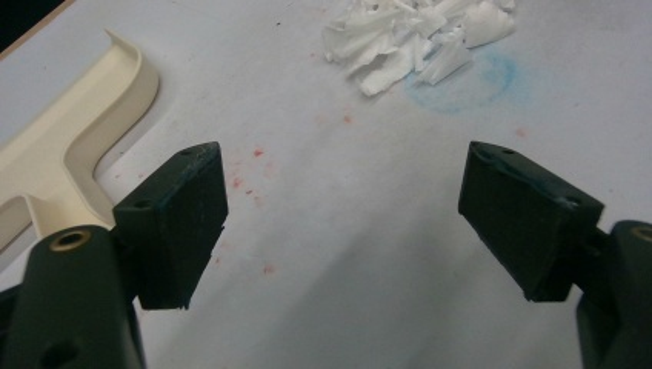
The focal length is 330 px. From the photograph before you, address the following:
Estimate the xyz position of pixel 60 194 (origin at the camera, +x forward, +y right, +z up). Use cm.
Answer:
(18.9, -15.2, -0.6)

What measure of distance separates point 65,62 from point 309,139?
0.843ft

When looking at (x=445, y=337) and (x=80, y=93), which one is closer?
(x=445, y=337)

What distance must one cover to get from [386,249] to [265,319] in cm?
5.1

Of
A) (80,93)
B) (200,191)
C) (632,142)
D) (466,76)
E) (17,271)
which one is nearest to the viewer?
(200,191)

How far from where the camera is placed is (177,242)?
0.08 metres

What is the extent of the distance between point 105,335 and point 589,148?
146 millimetres

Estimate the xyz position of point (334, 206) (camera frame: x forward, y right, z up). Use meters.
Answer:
(0.136, 0.003, -0.009)

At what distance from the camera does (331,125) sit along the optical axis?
0.16 meters

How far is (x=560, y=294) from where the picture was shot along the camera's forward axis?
7.3 centimetres

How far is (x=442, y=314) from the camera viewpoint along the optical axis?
0.11m

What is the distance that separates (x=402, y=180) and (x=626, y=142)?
7.6cm

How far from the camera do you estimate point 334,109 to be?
0.16 meters

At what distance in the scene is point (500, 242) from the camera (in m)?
0.08

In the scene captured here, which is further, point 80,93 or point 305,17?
point 80,93

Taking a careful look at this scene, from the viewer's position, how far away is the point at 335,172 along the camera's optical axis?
14.3 centimetres

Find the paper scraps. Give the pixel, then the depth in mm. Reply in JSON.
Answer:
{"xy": [415, 39], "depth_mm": 156}

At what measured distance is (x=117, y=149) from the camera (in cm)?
19.8

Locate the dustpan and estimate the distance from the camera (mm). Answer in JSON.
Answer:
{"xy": [69, 145], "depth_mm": 178}
